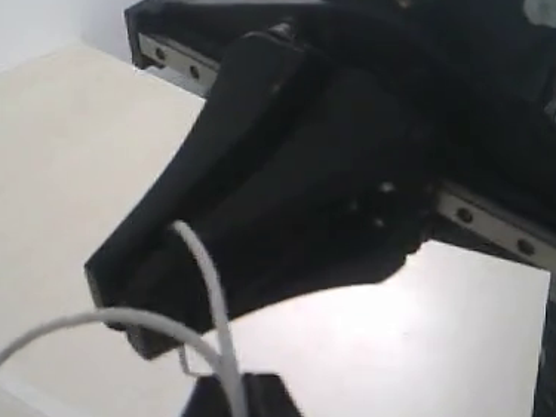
> Is the point at [374, 402] less than 310 mm out from the lens?
[A] No
[B] Yes
A
> Is the point at [525, 324] less than 500 mm out from the lens?
[A] No
[B] Yes
A
> Is the point at [303, 343] less than 300 mm out from the lens?
[A] Yes
[B] No
B
